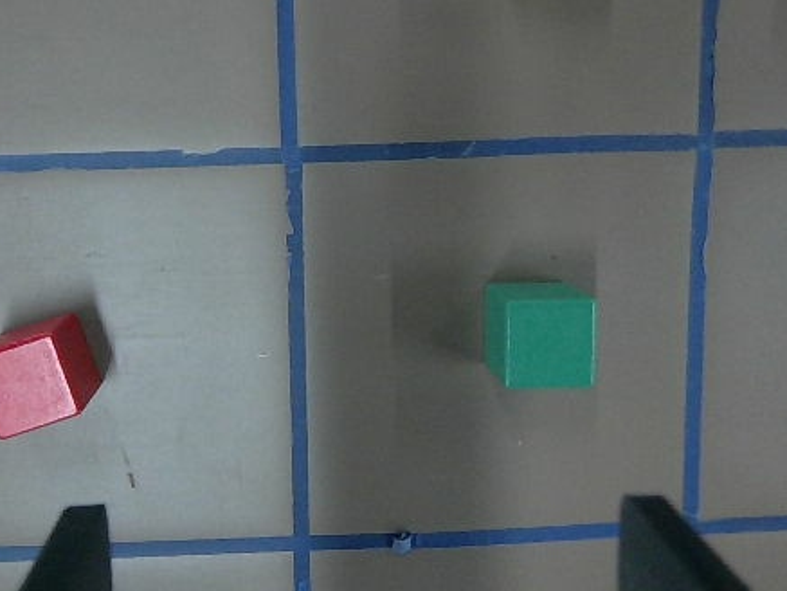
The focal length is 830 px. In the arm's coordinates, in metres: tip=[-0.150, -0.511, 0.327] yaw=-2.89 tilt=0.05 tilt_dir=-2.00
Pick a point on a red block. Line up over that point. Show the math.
Red block: pixel (38, 377)
Spot straight below the gripper: (300, 275)
Offset right in the picture ~ -0.142 m
Offset up in the picture ~ -0.043 m
Picture right, in the arm's axes = (cos(yaw), sin(yaw)) = (cos(-2.89), sin(-2.89)) = (-0.969, -0.249)
Picture up, in the arm's axes = (-sin(yaw), cos(yaw)) = (0.249, -0.969)
Move = offset right * picture right + offset up * picture up = -0.142 * (-0.969, -0.249) + (-0.043) * (0.249, -0.969) = (0.127, 0.077) m
Goal = tip + move = (-0.150, -0.511) + (0.127, 0.077) = (-0.023, -0.434) m
Distance to move = sqrt(0.127**2 + 0.077**2) = 0.149 m
Lined up before the move (within 0.02 m)? 0.149 >= 0.02, so no
